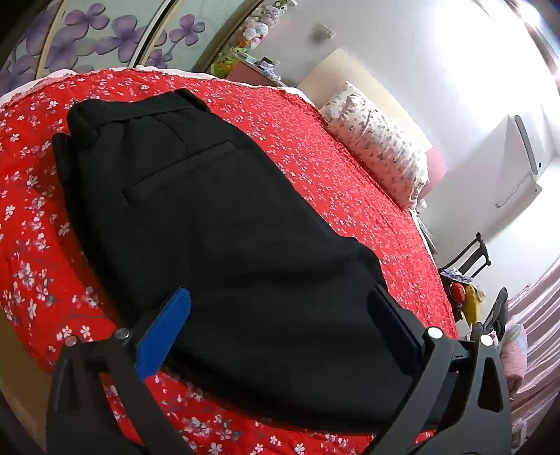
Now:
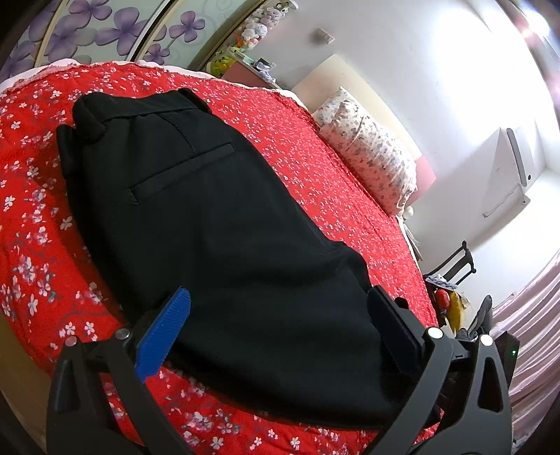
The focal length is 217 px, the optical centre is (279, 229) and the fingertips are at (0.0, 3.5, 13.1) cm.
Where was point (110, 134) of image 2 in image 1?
[104, 139]
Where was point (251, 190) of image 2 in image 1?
[253, 189]
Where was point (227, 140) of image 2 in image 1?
[226, 138]
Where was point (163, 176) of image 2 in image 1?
[157, 178]
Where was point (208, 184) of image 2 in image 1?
[206, 185]
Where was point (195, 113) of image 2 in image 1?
[192, 113]
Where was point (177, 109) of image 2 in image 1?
[173, 109]
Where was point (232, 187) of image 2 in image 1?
[232, 187]
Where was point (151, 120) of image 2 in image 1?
[145, 122]
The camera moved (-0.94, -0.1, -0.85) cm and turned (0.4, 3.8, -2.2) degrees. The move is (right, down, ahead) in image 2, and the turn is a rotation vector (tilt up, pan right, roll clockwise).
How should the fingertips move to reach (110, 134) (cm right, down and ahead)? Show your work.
Match in image 1: (104, 139)
Lens distortion: too large to triangulate
Estimated depth ≈ 9.7 cm
Right of the camera ≈ -10.9 cm
Down from the camera ≈ -6.0 cm
From the fingertips = (right, down, depth) − fingertips = (-10.9, -6.0, 9.7) − (0.0, 3.5, 13.1) = (-10.9, -9.5, -3.4) cm
Between the fingers? no
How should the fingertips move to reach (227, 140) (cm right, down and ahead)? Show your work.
Match in image 1: (226, 138)
Lens distortion: small
With the camera's turn undone = (226, 138) rotated by (-0.4, -3.8, 2.2) degrees = (214, 136)
Shift in x = 214 − 227 = -13 px
Pixels from centre = 214 − 279 = -65 px
Depth = (focal length × move right − pixels from centre × move ahead) / shift = (217 × (-0.94) − (-65) × (-0.85)) / (-13) = (-203.98 − 55.25) / (-13) = -259.23 / (-13) = 19.9 cm
Right of the camera ≈ -5.2 cm
Down from the camera ≈ -8.9 cm
From the fingertips = (right, down, depth) − fingertips = (-5.2, -8.9, 19.9) − (0.0, 3.5, 13.1) = (-5.2, -12.4, 6.8) cm
Between the fingers? no
